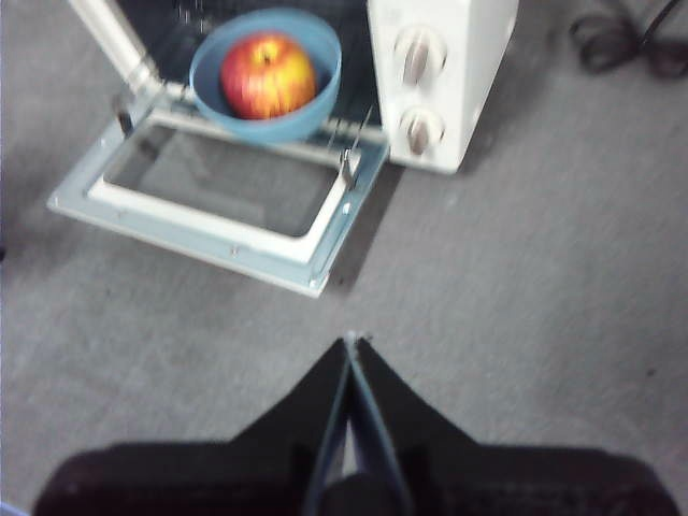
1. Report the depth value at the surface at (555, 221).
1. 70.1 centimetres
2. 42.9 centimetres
2. 42.9 centimetres
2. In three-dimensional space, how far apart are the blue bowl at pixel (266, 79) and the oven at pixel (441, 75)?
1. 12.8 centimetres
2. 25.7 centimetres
1. 12.8 centimetres
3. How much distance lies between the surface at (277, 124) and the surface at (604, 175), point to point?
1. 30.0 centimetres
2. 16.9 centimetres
1. 30.0 centimetres
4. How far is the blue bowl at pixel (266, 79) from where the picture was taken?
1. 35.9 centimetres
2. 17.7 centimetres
1. 35.9 centimetres
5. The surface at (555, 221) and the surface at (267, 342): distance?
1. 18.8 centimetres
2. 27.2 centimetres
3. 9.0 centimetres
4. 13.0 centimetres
2. 27.2 centimetres
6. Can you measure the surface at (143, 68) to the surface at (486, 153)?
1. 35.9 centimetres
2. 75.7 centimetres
1. 35.9 centimetres
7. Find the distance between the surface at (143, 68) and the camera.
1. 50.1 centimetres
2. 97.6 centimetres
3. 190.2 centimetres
1. 50.1 centimetres
